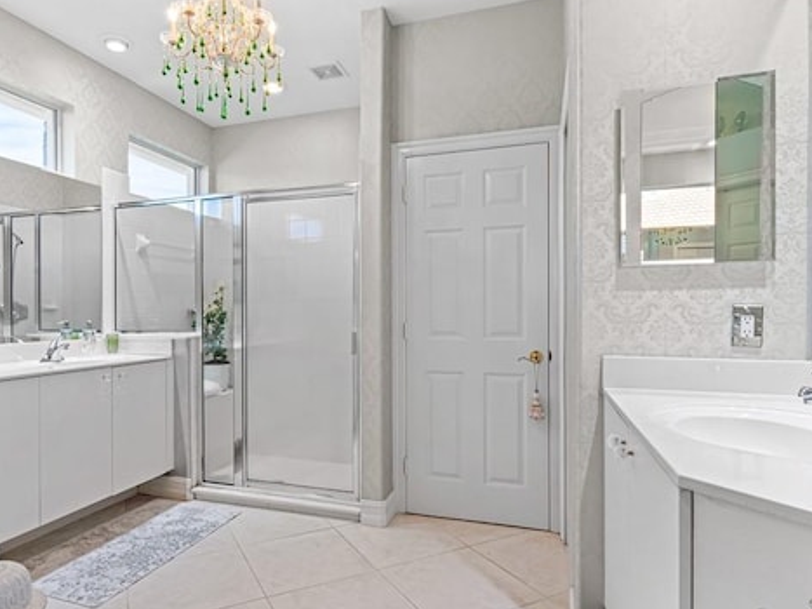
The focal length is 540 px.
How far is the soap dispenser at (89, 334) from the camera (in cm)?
335.2
